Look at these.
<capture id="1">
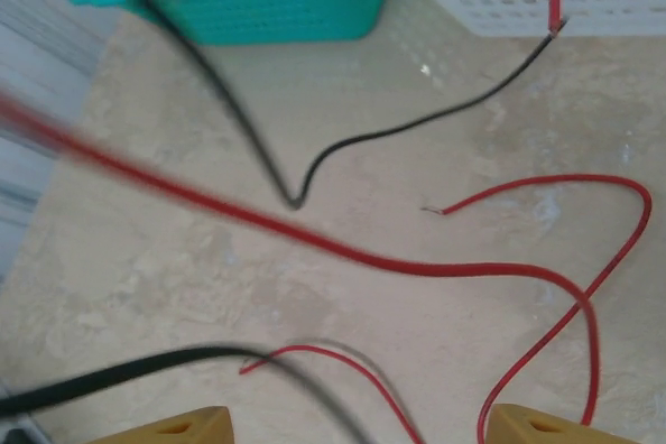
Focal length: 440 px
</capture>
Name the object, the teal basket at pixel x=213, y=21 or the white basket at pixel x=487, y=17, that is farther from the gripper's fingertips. teal basket
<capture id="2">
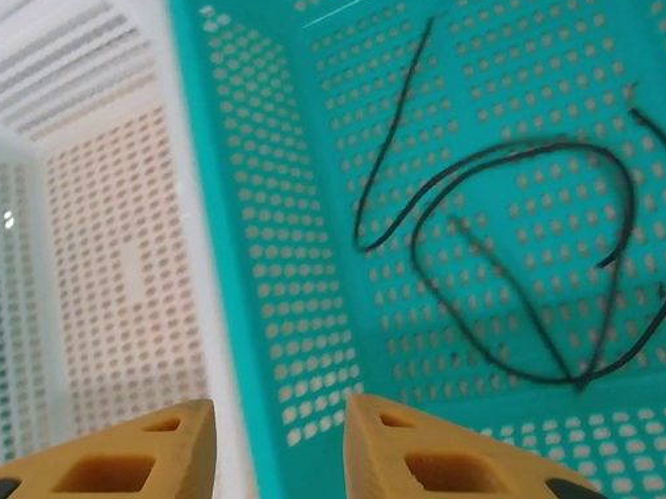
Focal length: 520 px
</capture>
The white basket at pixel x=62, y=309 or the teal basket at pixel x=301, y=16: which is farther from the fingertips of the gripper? white basket
